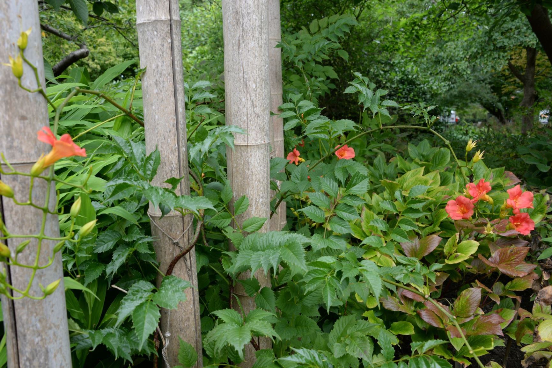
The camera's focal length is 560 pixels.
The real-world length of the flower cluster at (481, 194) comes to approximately 0.24 m.
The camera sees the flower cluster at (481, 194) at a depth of 1.54 m.
